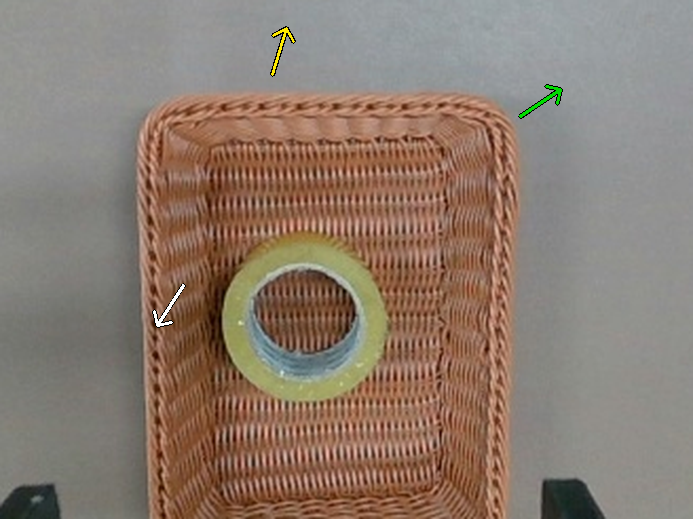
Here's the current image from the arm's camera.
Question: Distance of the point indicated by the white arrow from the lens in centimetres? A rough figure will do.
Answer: 54 centimeters

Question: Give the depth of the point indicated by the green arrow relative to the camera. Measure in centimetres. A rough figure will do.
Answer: 57 centimeters

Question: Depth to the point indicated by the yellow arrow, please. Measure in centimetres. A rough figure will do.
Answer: 56 centimeters

